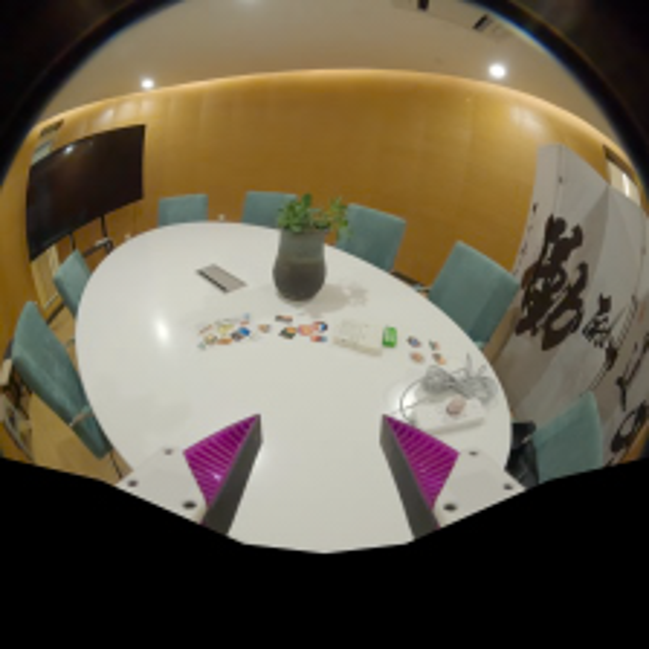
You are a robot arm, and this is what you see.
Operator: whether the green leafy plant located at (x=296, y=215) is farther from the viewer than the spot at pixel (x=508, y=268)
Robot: no
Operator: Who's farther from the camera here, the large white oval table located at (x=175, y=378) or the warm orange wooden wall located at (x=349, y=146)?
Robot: the warm orange wooden wall
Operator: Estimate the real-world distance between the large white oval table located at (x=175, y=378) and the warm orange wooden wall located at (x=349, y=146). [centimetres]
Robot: approx. 310.0 cm
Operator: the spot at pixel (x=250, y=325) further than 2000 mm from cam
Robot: no
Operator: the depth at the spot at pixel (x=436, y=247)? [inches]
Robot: approx. 99.3 in
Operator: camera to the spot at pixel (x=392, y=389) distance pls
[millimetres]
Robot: approx. 675 mm
